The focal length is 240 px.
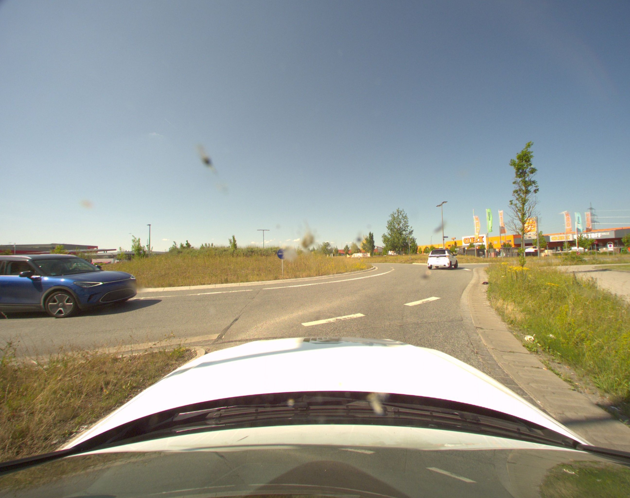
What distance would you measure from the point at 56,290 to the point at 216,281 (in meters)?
5.48

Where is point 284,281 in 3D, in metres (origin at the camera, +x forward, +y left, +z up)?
(11.41, 1.70, -1.63)

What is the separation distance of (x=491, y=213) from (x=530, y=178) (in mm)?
39713

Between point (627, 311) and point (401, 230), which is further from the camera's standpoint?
point (401, 230)

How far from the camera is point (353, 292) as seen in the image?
8146 millimetres

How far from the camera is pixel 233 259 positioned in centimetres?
1594

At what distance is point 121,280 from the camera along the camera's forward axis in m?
7.25

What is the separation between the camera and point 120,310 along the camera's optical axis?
21.4ft

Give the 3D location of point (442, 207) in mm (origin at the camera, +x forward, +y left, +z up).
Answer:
(27674, -14432, 4604)

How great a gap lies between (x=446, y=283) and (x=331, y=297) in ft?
16.6

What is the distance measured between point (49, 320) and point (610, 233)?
12841cm

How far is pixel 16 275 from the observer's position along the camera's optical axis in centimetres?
591

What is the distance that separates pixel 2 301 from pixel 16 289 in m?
0.54

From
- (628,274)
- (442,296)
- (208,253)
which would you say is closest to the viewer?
(442,296)

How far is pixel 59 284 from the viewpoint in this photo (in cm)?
597

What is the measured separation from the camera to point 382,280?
36.7 ft

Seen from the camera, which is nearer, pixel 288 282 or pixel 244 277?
pixel 288 282

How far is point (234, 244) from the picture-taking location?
20750 millimetres

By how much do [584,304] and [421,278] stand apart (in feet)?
19.8

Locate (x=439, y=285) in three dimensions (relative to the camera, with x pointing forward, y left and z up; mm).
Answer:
(9177, -4686, -1439)

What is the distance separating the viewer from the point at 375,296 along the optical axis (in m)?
7.30

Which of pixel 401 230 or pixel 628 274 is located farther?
pixel 401 230

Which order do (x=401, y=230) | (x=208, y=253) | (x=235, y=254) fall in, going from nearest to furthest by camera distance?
1. (x=235, y=254)
2. (x=208, y=253)
3. (x=401, y=230)
